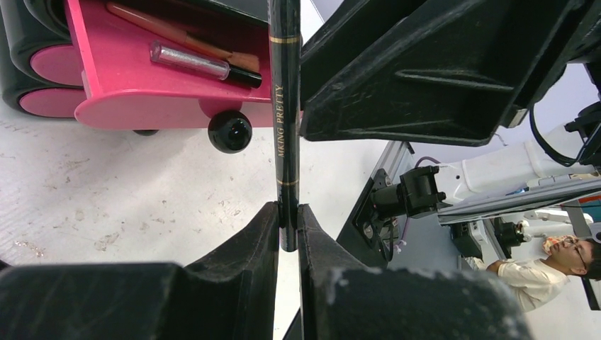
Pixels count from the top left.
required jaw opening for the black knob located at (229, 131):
2.9 cm
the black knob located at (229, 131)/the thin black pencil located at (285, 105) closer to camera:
the thin black pencil
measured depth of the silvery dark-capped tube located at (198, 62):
22.3 cm
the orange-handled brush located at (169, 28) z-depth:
21.3 cm
